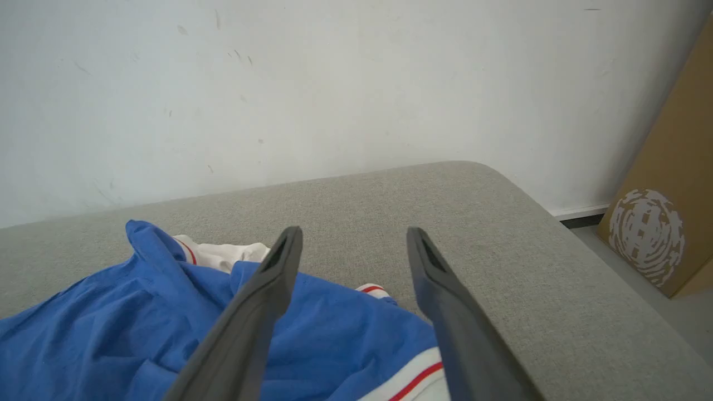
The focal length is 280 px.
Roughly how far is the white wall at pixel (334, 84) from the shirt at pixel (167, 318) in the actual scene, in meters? About 0.445 m, straight-line.
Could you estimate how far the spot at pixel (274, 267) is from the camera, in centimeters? Depth: 8.8 cm.
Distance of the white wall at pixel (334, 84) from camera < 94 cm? Yep
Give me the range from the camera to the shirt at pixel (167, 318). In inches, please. 10.4 in from the camera.
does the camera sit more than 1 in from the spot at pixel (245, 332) Yep
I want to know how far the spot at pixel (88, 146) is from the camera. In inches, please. Its depth is about 21.4 in.
